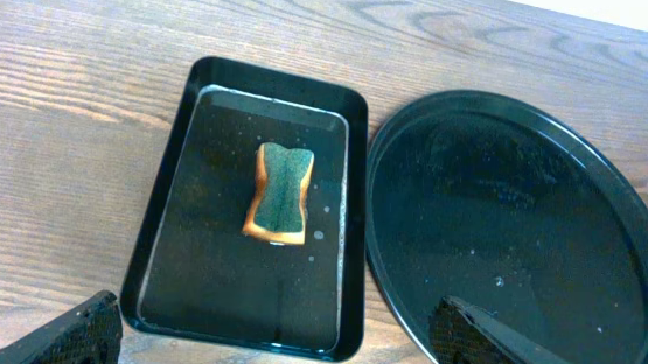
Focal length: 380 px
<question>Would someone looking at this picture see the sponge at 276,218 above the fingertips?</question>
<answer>yes</answer>
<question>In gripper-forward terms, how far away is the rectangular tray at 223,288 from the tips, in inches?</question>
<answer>approx. 7 in</answer>
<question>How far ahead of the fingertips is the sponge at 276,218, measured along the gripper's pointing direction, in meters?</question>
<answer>approx. 0.21 m</answer>
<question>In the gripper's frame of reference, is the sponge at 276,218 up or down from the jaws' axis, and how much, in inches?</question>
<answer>4 in down</answer>
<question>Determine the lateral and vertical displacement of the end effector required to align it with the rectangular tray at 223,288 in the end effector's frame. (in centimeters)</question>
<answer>5 cm left; 15 cm down</answer>
